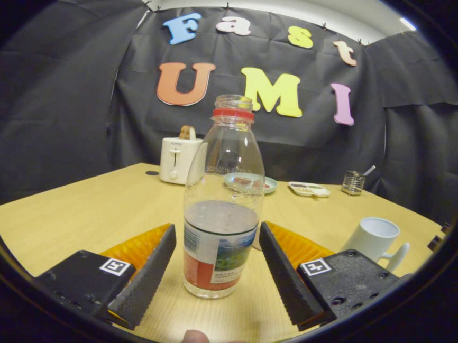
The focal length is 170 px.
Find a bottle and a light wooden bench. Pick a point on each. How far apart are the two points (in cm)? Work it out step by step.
Bottle: at (222, 200), depth ≈ 11.3 cm
Light wooden bench: at (85, 215), depth ≈ 24.4 cm
Offset in the image plane ≈ 27.3 cm
Depth offset = 24.4 − 11.3 = 13.1 cm
Straight-line distance = √(offset in the image plane² + depth offset²) = √(27.3² + 13.1²) = 30.3 cm
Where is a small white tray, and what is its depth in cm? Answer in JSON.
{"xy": [309, 189], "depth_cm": 57.3}
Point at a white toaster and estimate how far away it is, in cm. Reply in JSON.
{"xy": [178, 158], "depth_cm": 54.1}
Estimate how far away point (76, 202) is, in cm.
28.1
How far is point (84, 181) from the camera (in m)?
0.429
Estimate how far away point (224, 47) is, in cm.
82.2
